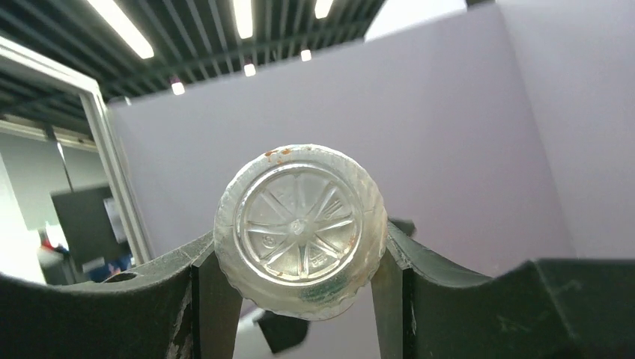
Please compute the straight-line distance between the spot at pixel (447, 226) and the spot at pixel (165, 72).
(A) 5.634 meters (B) 3.306 meters
(B)
How far from the camera would you say the spot at pixel (447, 226) is?
(A) 0.378 meters (B) 0.081 meters (C) 0.816 meters (D) 0.175 meters
(C)
how far away is the spot at pixel (244, 285) from the camera in this shot
(A) 0.098 meters (B) 0.169 meters
(A)
I'd like to know the distance between the spot at pixel (244, 285) and the spot at pixel (493, 203).
(A) 0.865 meters (B) 1.627 meters (C) 0.459 meters
(A)
Need to know how much deeper the spot at pixel (493, 203) is than the spot at pixel (141, 284).
(A) 0.422 meters (B) 0.764 meters
(B)
